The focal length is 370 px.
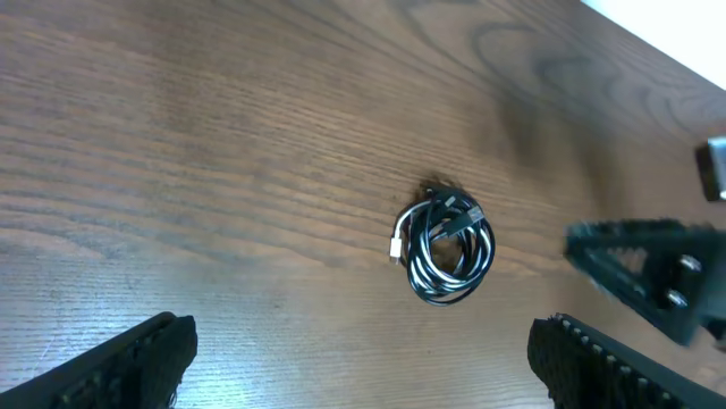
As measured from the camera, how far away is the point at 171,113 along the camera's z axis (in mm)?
262

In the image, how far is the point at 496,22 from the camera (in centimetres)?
40.4

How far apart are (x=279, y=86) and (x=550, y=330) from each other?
26.6cm

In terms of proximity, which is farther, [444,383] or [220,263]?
[444,383]

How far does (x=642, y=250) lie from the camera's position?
21.9 centimetres

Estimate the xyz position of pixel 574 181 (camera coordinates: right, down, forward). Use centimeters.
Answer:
(27.4, -3.1, 48.0)

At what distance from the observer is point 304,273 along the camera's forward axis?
1.032 feet

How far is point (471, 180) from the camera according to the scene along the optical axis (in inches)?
15.64

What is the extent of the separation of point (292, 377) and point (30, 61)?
0.290 m

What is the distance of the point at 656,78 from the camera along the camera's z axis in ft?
1.846

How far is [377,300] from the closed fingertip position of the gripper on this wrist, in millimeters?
261

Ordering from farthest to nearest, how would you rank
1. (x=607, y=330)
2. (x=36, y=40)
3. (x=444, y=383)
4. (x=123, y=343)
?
(x=607, y=330) > (x=444, y=383) > (x=36, y=40) > (x=123, y=343)

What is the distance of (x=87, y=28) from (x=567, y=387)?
0.316m

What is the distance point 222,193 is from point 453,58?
10.34 inches

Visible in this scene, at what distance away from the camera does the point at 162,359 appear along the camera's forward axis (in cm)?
8.7

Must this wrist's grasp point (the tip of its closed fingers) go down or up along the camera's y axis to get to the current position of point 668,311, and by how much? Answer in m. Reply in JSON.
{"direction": "down", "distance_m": 0.027}

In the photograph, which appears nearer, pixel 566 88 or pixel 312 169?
pixel 312 169

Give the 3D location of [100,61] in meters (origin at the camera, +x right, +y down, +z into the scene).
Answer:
(-0.176, -0.095, 0.241)

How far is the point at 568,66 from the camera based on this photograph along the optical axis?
0.464 metres

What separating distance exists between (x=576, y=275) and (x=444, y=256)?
0.770 ft

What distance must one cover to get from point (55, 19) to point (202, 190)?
136 millimetres

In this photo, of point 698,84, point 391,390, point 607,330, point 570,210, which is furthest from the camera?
point 698,84

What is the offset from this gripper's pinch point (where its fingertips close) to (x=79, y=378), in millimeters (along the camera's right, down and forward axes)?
(-48, -4, -32)

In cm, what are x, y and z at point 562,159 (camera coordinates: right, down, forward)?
(25.0, -5.8, 46.7)

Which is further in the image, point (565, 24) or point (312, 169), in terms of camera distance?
point (565, 24)

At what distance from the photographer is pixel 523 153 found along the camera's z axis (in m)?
0.433

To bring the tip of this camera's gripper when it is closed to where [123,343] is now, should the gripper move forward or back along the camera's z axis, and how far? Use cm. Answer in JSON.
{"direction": "back", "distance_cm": 2.0}
